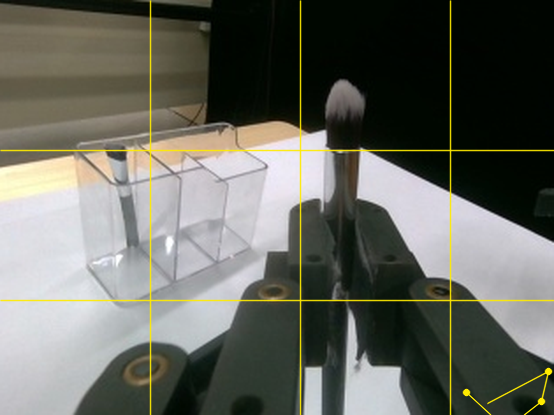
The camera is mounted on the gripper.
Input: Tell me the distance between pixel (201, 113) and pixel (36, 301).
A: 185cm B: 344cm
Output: A
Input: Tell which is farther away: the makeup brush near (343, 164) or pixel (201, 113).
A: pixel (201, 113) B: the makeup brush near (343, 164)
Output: A
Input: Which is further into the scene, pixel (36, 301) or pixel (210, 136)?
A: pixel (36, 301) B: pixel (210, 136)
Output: B
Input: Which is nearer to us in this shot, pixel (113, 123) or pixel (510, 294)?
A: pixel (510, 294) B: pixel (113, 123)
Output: A
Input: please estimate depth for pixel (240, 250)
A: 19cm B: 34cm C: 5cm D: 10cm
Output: B
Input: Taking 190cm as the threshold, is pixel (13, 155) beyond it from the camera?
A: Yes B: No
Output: B
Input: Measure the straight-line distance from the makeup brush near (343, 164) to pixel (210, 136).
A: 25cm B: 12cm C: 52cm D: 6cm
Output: A
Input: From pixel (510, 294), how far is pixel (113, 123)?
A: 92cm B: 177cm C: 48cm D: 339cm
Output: B
